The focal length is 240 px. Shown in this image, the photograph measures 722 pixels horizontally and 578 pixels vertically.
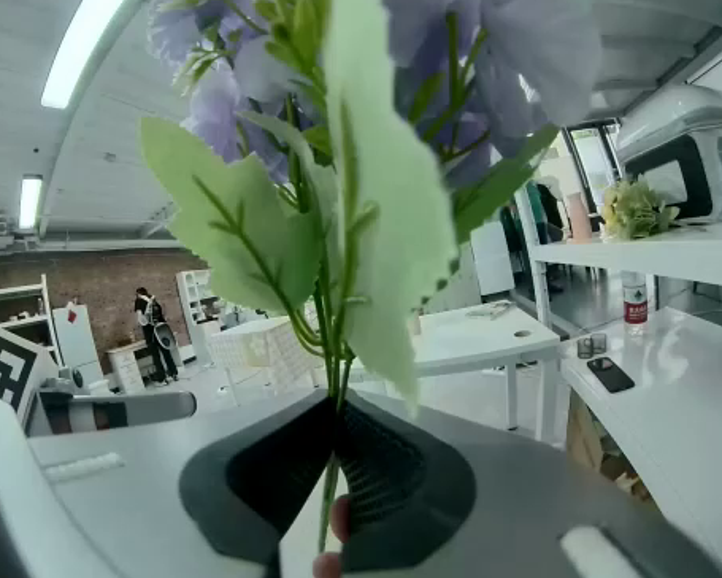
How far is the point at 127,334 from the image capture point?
297.4cm

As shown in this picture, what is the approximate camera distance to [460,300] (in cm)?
350.2

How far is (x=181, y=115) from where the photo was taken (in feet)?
8.003

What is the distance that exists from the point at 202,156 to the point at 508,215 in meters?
4.122

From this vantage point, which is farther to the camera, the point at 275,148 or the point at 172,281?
the point at 172,281

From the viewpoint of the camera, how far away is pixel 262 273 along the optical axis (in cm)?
9.1

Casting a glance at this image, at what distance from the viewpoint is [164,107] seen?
7.772 ft

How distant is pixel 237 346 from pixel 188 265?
370.3 centimetres

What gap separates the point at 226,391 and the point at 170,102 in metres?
4.185

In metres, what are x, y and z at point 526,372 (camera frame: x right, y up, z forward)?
(1.444, -0.732, 1.858)

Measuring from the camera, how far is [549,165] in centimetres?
313.3

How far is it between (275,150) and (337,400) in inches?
4.53

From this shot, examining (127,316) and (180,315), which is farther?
(180,315)

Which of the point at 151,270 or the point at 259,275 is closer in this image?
the point at 259,275

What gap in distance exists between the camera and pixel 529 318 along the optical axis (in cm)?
83.6

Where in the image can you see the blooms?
(430, 7)

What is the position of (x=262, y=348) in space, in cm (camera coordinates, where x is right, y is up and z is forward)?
(-80.6, -50.0, 186.5)

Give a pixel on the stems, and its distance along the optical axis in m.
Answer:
(334, 366), 0.102 m

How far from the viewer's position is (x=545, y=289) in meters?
0.775
